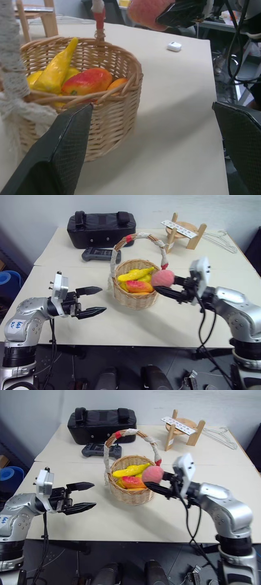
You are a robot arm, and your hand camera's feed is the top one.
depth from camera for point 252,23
Around 30.3 centimeters.
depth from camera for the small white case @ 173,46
Around 63.4 centimeters.
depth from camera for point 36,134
Around 17.2 centimeters.
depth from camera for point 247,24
Around 30.8 centimeters.
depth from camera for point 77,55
Around 32.1 centimeters.
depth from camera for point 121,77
Around 31.1 centimeters.
